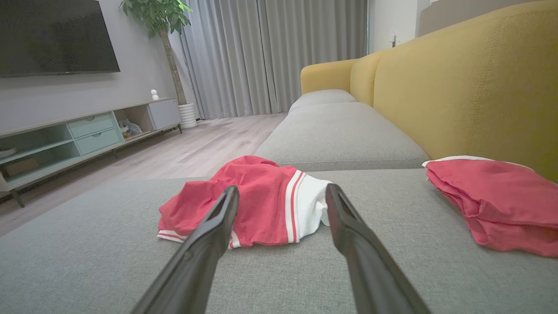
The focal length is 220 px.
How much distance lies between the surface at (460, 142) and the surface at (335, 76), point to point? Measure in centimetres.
Looks like 228.1 cm.
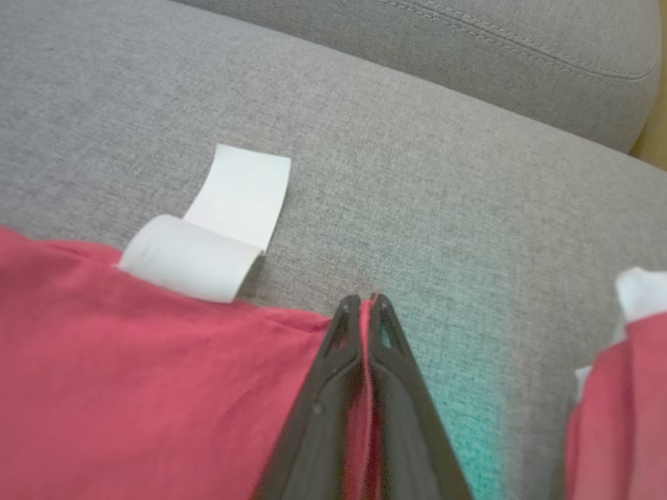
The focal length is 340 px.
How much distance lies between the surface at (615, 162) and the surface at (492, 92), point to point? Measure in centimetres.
Looks like 12.1 cm.
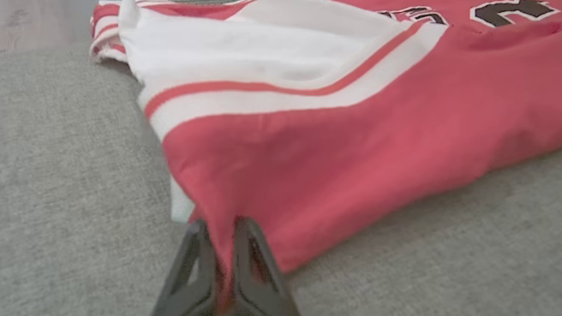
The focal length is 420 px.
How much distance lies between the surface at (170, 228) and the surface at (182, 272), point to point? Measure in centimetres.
Looks like 3.3 cm.
